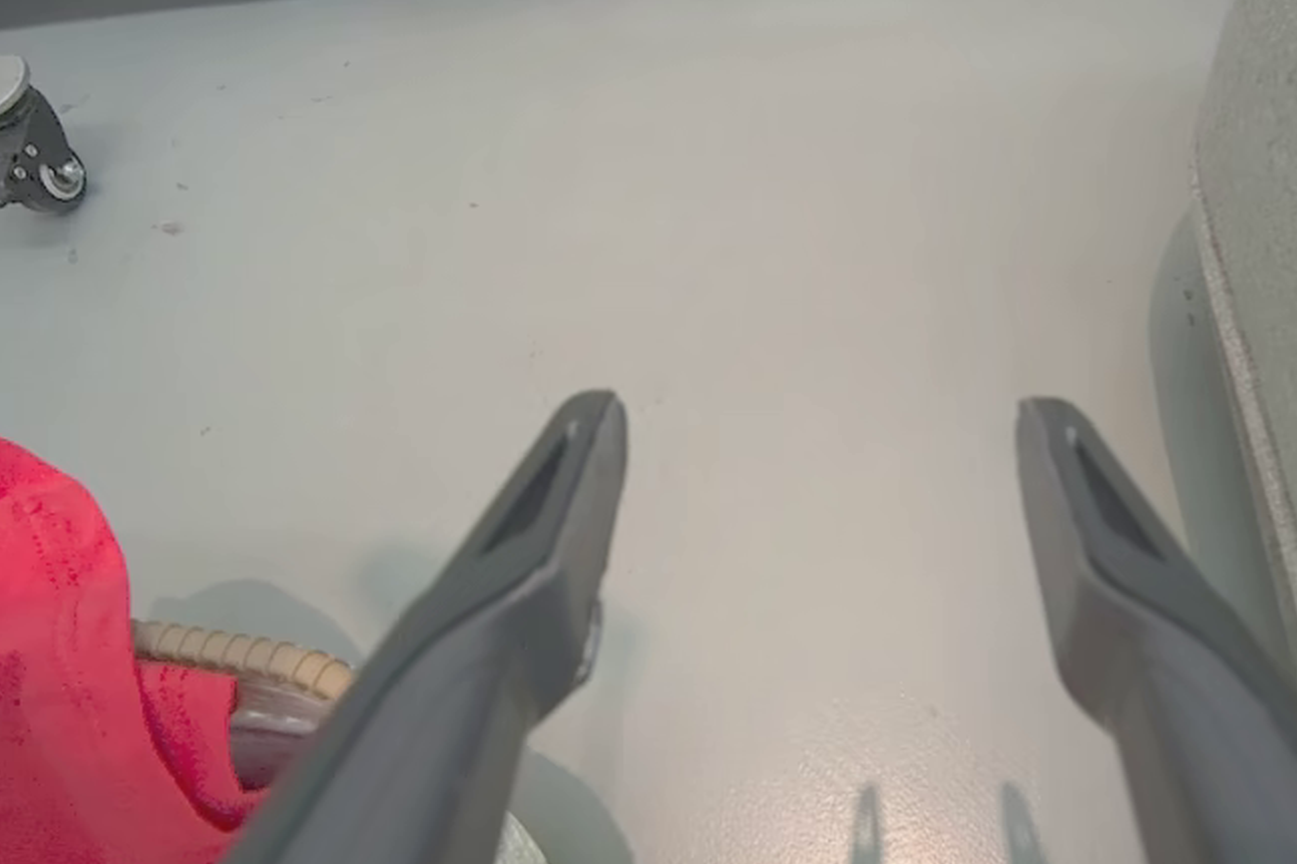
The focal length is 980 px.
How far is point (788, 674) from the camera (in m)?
0.376
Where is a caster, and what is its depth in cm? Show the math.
Position in the image: (31, 171)
Opposite edges: (22, 93), (22, 205)
Size in the image = 205 − 93 = 112 px
Physical size ≈ 6.0 cm
Distance from the camera = focal length × physical size / size in the image = 980 × 6.0 / 112 = 52.5 cm
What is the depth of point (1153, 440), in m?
0.404
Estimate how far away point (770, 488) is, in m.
0.416
